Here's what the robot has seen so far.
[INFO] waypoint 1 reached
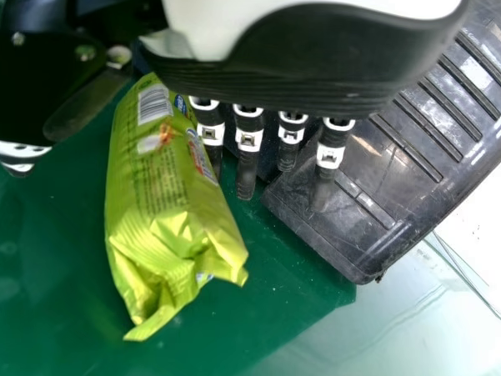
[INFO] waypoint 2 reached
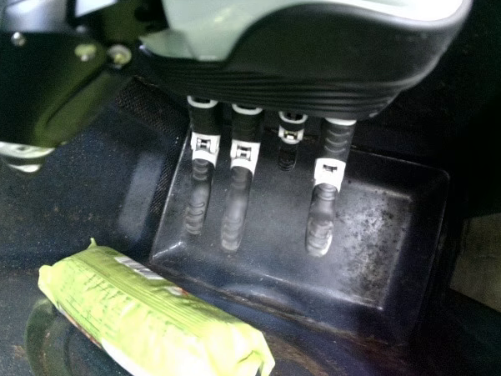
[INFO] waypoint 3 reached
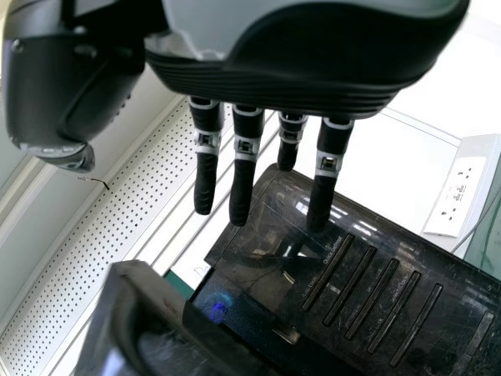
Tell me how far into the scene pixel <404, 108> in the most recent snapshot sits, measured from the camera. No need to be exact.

77 cm.

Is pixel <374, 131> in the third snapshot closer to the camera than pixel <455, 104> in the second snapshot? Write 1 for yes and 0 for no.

0

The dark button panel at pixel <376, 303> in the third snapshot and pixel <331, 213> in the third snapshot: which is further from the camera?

Pixel <331, 213> in the third snapshot.

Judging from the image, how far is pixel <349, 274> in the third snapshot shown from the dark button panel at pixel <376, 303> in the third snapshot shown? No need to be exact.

3 cm.

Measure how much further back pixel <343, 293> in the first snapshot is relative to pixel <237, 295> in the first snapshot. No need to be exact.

7 cm.

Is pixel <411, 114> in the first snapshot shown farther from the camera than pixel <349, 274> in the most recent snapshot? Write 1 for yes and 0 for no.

0

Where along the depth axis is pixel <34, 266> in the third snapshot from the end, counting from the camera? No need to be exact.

10 cm.

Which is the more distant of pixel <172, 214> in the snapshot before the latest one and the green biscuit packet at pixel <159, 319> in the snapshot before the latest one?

Pixel <172, 214> in the snapshot before the latest one.

